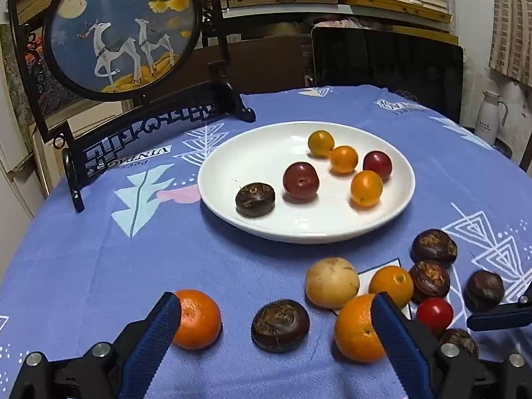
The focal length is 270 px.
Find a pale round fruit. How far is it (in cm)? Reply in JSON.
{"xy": [332, 283], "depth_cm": 18.3}
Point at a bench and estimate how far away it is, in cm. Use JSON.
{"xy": [85, 252], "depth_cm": 26.3}
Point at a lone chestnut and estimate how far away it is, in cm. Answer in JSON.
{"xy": [280, 324], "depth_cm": 16.9}
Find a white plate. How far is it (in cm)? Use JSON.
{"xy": [219, 166], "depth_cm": 32.9}
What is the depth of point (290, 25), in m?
1.015
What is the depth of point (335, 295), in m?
0.181
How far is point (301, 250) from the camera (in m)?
0.244
